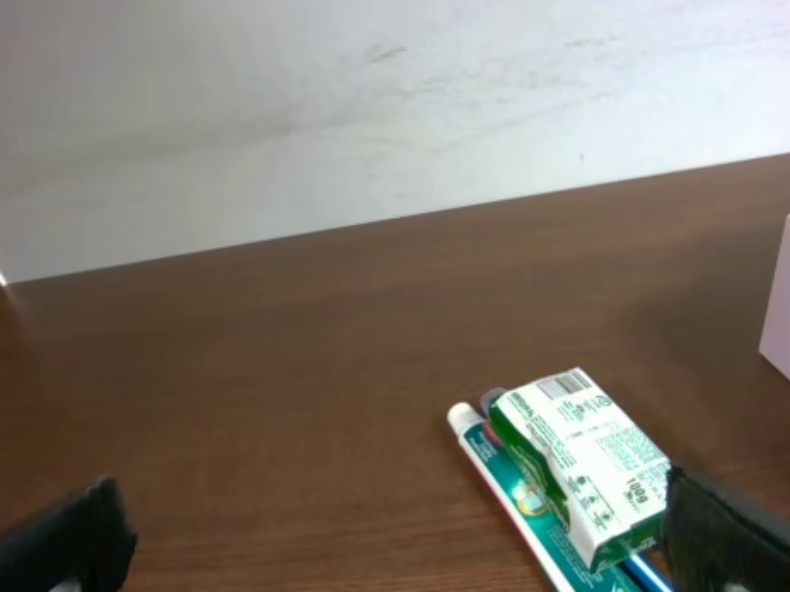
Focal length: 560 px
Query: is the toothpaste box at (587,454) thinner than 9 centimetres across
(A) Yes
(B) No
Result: A
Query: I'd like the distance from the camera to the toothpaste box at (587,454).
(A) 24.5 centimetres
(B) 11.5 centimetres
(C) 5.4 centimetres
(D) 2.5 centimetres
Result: A
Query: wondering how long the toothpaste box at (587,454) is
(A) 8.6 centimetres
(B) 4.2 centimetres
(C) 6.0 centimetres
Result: A
